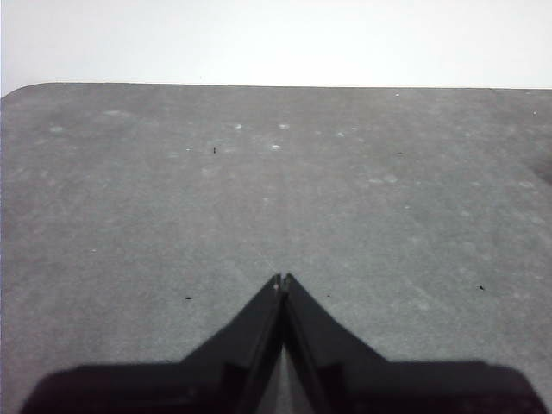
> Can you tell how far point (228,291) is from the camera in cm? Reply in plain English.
The estimated depth of point (228,291) from the camera is 28.7 cm.
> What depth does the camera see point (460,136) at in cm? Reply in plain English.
Looking through the camera, point (460,136) is about 55.2 cm away.
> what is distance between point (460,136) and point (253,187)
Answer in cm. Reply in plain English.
The real-world distance between point (460,136) and point (253,187) is approximately 32.2 cm.
